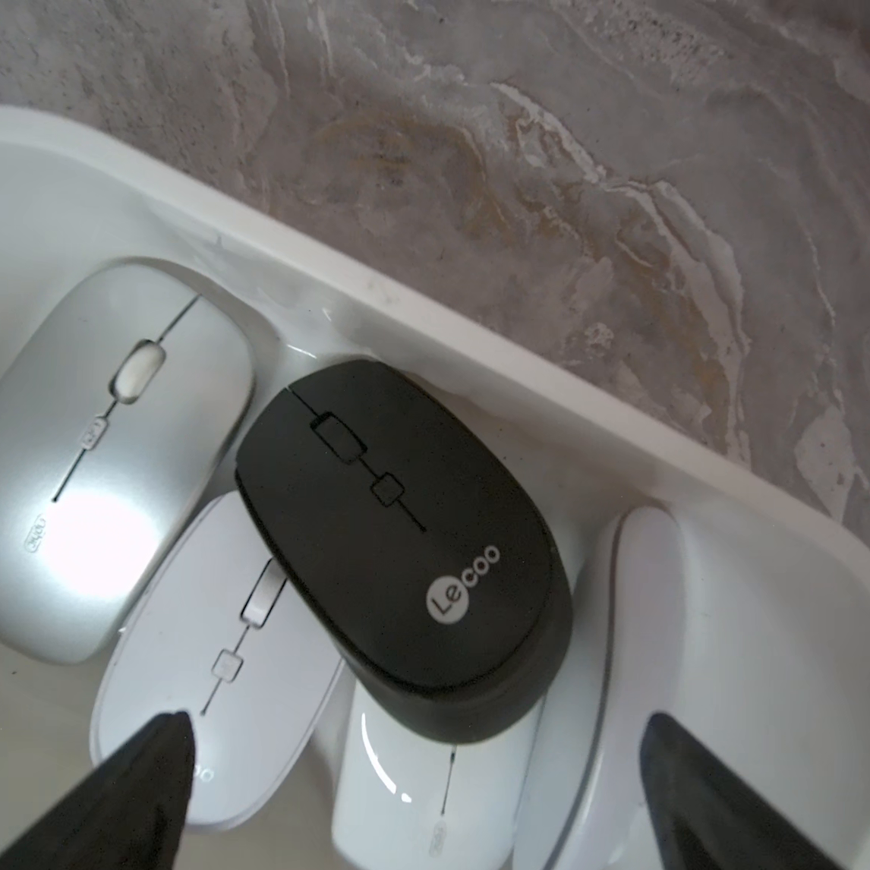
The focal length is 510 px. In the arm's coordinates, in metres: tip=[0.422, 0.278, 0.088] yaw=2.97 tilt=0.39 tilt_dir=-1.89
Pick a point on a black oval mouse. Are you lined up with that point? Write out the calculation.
Black oval mouse: pixel (408, 536)
Spot straight below the gripper: (415, 692)
Error right in the picture ≈ -0.001 m
Error up in the picture ≈ 0.029 m
Picture right, in the arm's axes = (cos(yaw), sin(yaw)) = (cos(2.97), sin(2.97)) = (-0.985, 0.171)
Picture up, in the arm's axes = (-sin(yaw), cos(yaw)) = (-0.171, -0.985)
Move = error right * picture right + error up * picture up = -0.001 * (-0.985, 0.171) + 0.029 * (-0.171, -0.985) = (-0.004, -0.029) m
New position = tip + move = (0.422, 0.278) + (-0.004, -0.029) = (0.418, 0.249) m
Length of the move = sqrt((-0.004)^2 + (-0.029)^2) = 0.029 m
Lined up (within 0.02 m)? 0.029 >= 0.02, so no
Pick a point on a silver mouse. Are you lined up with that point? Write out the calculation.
Silver mouse: pixel (93, 447)
Spot straight below the gripper: (415, 692)
Error right in the picture ≈ -0.084 m
Error up in the picture ≈ 0.047 m
Picture right, in the arm's axes = (cos(yaw), sin(yaw)) = (cos(2.97), sin(2.97)) = (-0.985, 0.171)
Picture up, in the arm's axes = (-sin(yaw), cos(yaw)) = (-0.171, -0.985)
Move = error right * picture right + error up * picture up = -0.084 * (-0.985, 0.171) + 0.047 * (-0.171, -0.985) = (0.075, -0.061) m
New position = tip + move = (0.422, 0.278) + (0.075, -0.061) = (0.497, 0.217) m
Length of the move = sqrt(0.075^2 + (-0.061)^2) = 0.097 m
Lined up (within 0.02 m)? 0.097 >= 0.02, so no
